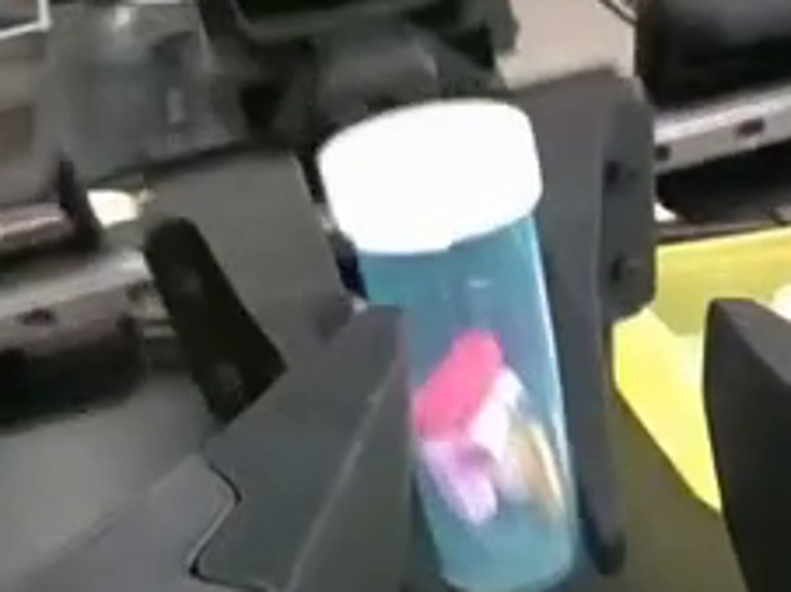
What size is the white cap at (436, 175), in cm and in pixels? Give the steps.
Actual size ≈ 2.6 cm
Edge pixels: (326, 203), (536, 150)
Apparent size = √((536 - 326)² + (203 - 150)²) = 217 px
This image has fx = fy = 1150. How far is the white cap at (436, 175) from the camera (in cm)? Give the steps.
Depth = focal length · actual size / apparent size = 1150 · 2.6 / 217 = 13.8 cm
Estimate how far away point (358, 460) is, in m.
0.075
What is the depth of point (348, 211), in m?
0.132
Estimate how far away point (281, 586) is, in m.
0.059
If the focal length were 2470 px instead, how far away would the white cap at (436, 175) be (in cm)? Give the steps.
Depth = focal length · actual size / apparent size = 2470 · 2.6 / 217 = 29.6 cm
